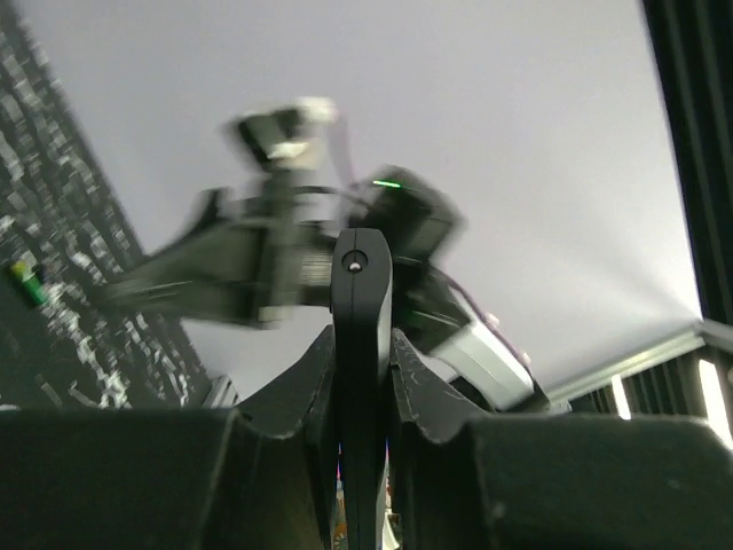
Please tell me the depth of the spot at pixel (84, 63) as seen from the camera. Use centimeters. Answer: 70.0 centimeters.
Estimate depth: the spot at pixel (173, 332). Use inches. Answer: 26.8 inches.
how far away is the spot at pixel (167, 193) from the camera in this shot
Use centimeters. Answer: 75.5 centimeters.
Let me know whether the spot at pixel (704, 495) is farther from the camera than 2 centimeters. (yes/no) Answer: Yes.
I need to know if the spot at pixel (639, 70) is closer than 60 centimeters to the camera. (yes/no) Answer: No.
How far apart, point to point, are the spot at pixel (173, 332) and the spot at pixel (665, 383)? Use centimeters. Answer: 353.4 centimeters.
